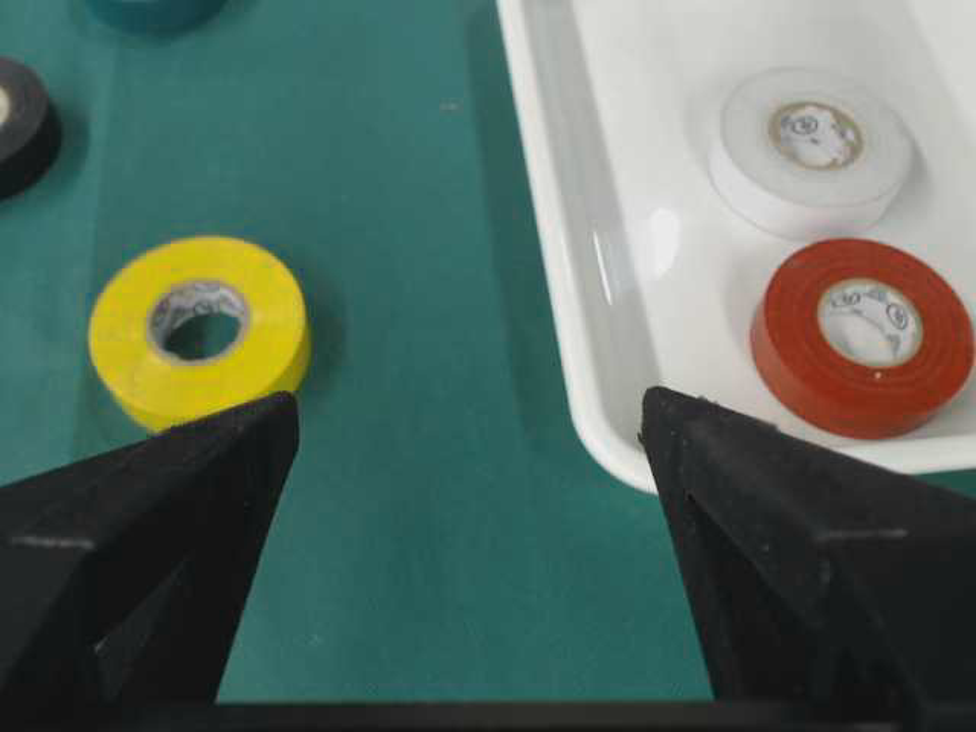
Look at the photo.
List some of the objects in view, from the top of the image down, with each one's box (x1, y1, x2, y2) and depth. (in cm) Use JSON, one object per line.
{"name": "white tray", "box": [499, 0, 976, 491], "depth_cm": 37.4}
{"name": "white tape roll", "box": [709, 69, 912, 241], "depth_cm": 38.8}
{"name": "yellow tape roll", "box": [88, 236, 311, 432], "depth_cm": 34.6}
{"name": "red tape roll", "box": [750, 239, 974, 439], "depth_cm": 35.5}

